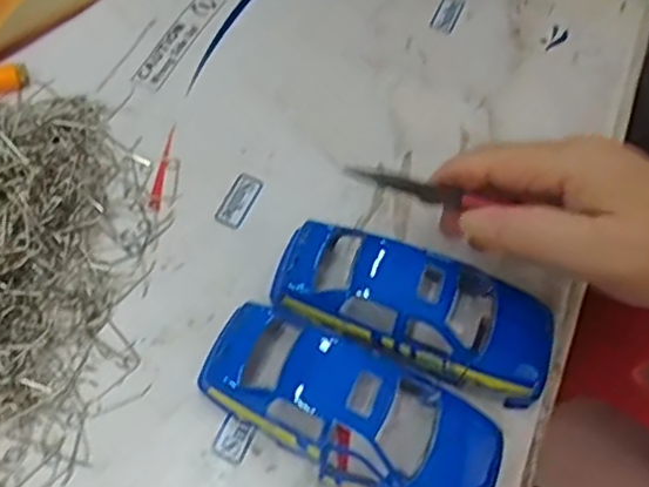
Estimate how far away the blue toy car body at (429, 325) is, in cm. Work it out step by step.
Endpoints: (286, 246), (549, 364)
True span ≈ 13.5 cm
Apparent span = √((549 − 286)² + (364 − 246)²) = 288 px
Focal length ≈ 690 px
Distance from the camera = focal length × true span ÷ apparent span = 690 × 13.5 ÷ 288 = 32.3 cm
